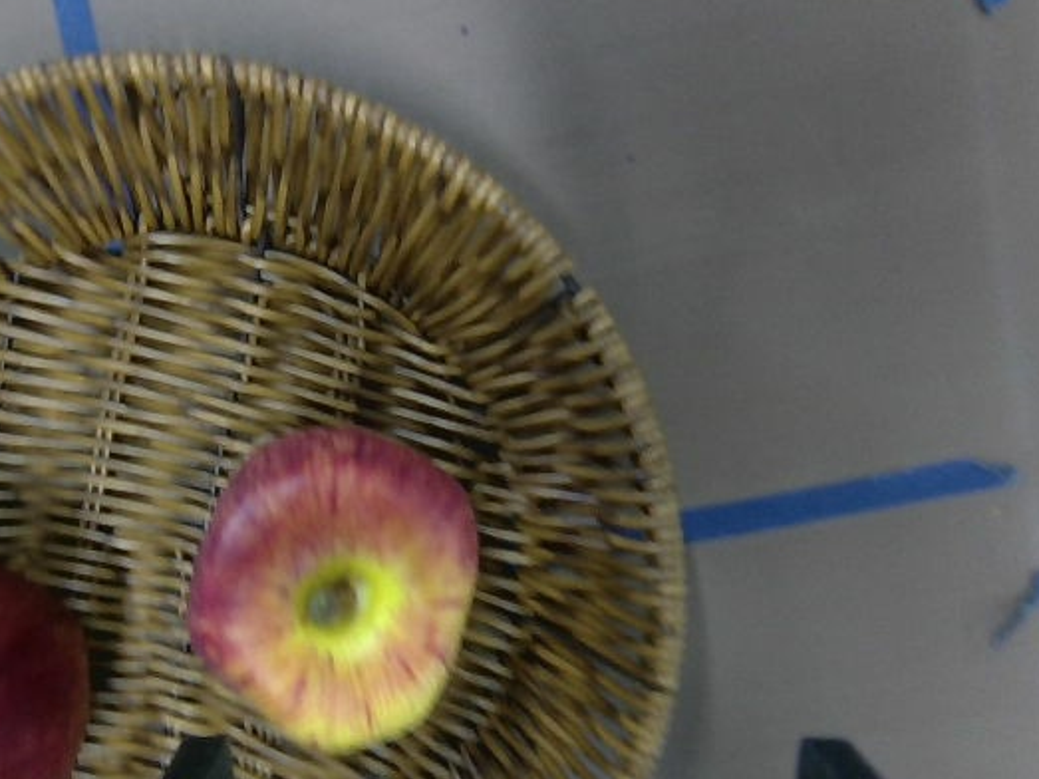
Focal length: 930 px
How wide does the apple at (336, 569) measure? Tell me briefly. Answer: Just about 0.058 m.
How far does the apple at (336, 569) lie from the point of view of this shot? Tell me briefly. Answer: The camera is 0.194 m from the apple at (336, 569).
